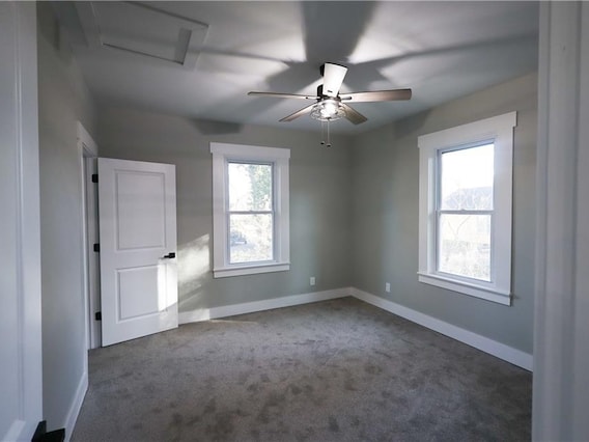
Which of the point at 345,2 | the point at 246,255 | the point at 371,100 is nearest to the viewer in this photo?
the point at 345,2

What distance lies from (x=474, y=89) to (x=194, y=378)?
3.69m

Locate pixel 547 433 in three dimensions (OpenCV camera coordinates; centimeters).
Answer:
(36, 30, 43)

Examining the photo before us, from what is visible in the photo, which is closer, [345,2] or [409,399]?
[345,2]

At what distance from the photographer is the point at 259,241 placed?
4.50m

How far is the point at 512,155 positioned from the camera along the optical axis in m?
2.79

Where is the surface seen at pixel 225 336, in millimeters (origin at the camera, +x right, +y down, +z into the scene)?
(-760, 1283, 3548)

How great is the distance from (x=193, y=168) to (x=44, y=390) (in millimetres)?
2752

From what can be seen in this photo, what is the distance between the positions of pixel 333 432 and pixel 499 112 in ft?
9.95

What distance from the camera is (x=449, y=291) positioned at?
3429mm

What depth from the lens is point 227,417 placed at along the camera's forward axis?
2212 mm

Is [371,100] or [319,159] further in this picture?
[319,159]

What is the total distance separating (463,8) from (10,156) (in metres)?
2.20

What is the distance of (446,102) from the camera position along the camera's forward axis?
3.33 meters

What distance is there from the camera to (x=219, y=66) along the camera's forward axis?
8.41ft

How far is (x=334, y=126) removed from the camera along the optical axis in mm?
4353

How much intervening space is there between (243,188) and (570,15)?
4.12 m

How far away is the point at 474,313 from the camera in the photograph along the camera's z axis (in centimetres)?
317

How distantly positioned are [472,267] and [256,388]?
246 centimetres

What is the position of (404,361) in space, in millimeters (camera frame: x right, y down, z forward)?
(1032, 1309, 2900)

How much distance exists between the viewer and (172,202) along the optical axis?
148 inches

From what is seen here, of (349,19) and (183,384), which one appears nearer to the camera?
(349,19)

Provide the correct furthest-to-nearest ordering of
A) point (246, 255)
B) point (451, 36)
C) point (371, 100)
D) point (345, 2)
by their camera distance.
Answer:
1. point (246, 255)
2. point (371, 100)
3. point (451, 36)
4. point (345, 2)
